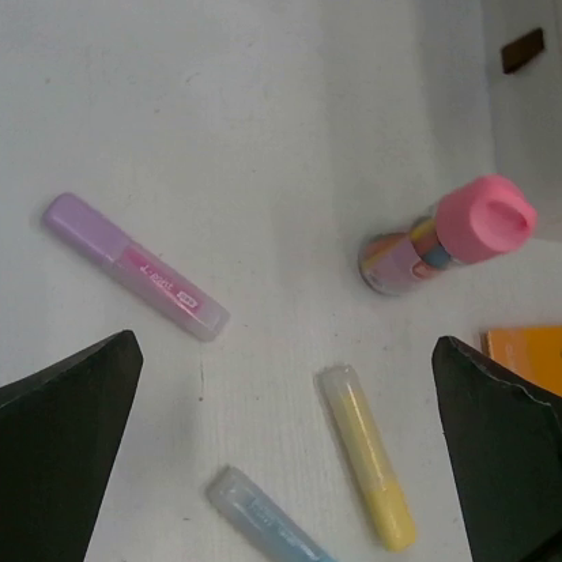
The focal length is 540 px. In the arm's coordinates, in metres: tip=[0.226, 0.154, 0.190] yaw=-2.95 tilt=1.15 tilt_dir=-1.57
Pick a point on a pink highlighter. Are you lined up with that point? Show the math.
Pink highlighter: pixel (80, 226)
Going straight down, the gripper lands at: (173, 380)
Gap right in the image: about -0.058 m
Gap up in the image: about 0.079 m
Image right, in the arm's axes = (cos(yaw), sin(yaw)) = (cos(-2.95), sin(-2.95)) = (-0.982, -0.190)
Image up, in the arm's axes = (-sin(yaw), cos(yaw)) = (0.190, -0.982)
Move = gap right * image right + gap up * image up = -0.058 * (-0.982, -0.190) + 0.079 * (0.190, -0.982) = (0.072, -0.067) m
Goal = tip + move = (0.226, 0.154) + (0.072, -0.067) = (0.298, 0.087) m
Distance to move = sqrt(0.072^2 + (-0.067)^2) = 0.098 m
Lined up (within 0.02 m)? 0.098 >= 0.02, so no
